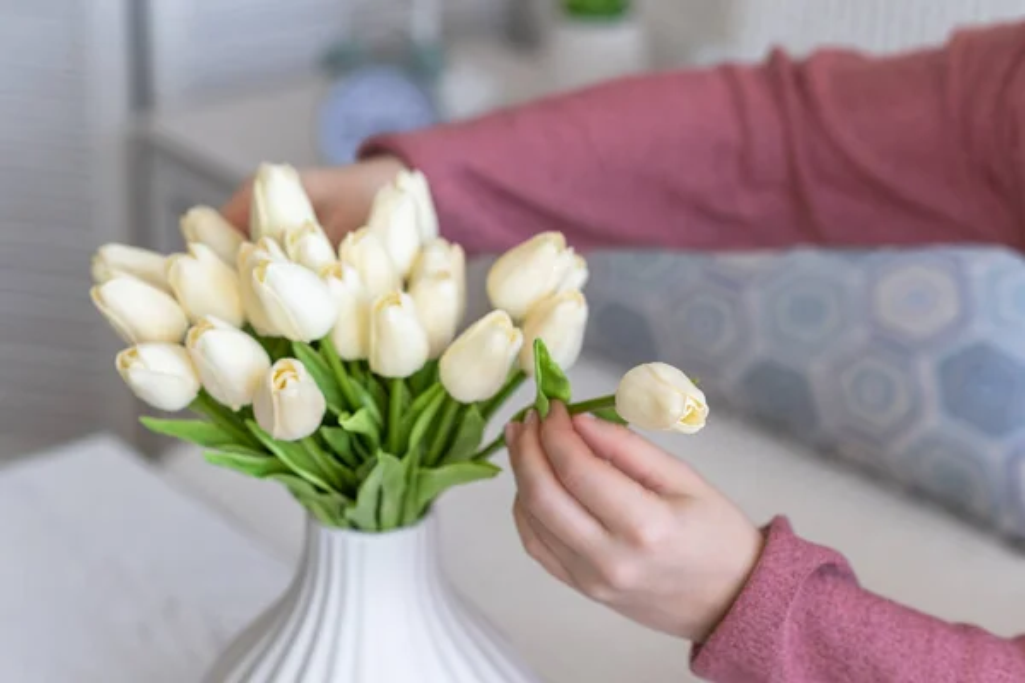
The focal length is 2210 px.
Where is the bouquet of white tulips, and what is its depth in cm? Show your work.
Pixel: (354, 349)
Endpoints: (98, 308), (702, 395)
Size in pixels = √((702 − 98)² + (395 − 308)²) = 610 px
Actual size ≈ 32.0 cm
Depth = focal length × actual size ÷ size in pixels = 2210 × 32.0 ÷ 610 = 115.9 cm
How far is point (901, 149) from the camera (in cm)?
163.3
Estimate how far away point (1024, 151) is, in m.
1.580
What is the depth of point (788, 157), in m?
1.642
